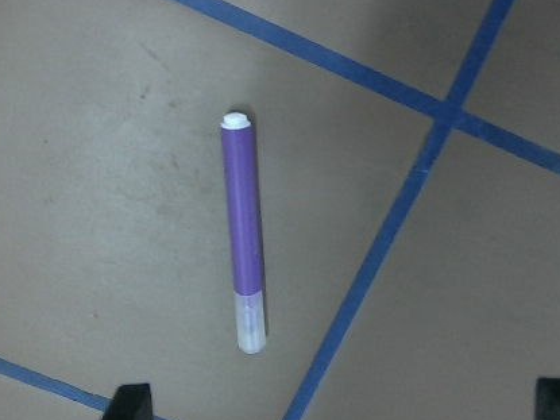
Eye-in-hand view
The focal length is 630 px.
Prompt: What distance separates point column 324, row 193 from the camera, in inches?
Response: 13.2 in

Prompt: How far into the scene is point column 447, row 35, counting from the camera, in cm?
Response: 30.7 cm

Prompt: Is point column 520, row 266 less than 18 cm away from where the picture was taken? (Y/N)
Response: N

